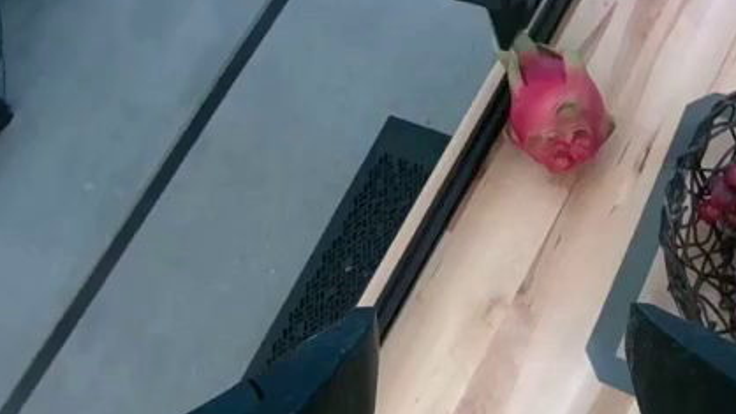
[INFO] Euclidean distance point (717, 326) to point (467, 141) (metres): 0.30
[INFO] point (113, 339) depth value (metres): 1.88
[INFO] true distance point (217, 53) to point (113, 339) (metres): 1.07
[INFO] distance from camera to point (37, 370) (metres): 1.96
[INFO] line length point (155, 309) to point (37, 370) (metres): 0.47
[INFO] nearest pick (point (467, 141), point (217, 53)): point (467, 141)
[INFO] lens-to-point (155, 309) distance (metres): 1.85
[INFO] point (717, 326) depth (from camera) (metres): 0.43
